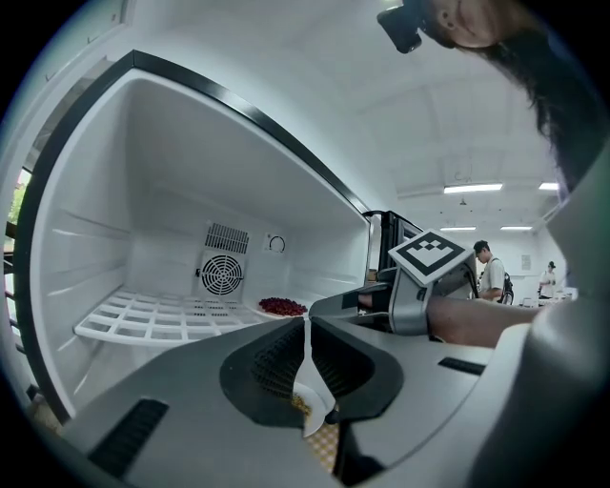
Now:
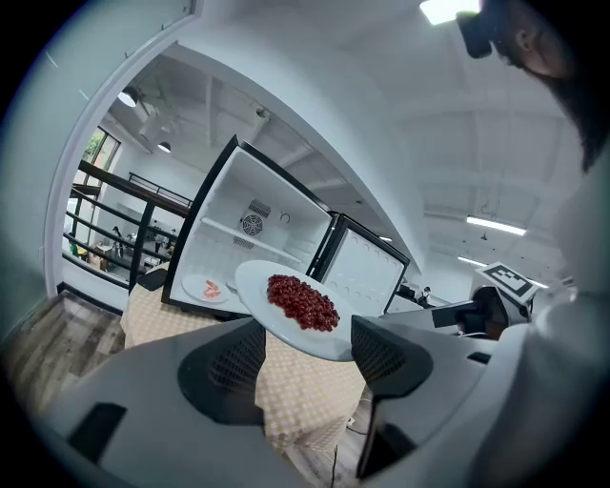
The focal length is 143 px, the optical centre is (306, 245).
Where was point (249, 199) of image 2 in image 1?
[202, 227]
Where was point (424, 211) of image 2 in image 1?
[398, 194]
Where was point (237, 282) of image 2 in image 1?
moved
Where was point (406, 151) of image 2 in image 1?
[368, 139]
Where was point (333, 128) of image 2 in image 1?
[294, 125]
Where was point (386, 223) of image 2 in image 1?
hidden
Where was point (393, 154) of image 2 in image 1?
[357, 145]
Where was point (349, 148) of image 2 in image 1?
[315, 144]
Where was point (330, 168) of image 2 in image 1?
hidden
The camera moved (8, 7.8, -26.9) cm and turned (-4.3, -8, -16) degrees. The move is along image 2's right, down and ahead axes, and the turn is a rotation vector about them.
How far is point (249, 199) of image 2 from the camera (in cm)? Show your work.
Same point in image 1: (202, 227)
Lens distortion: too large to triangulate
Depth ~ 52.9 cm
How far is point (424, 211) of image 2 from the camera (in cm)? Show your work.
Same point in image 1: (398, 194)
Lens distortion: too large to triangulate
Depth ~ 342.5 cm
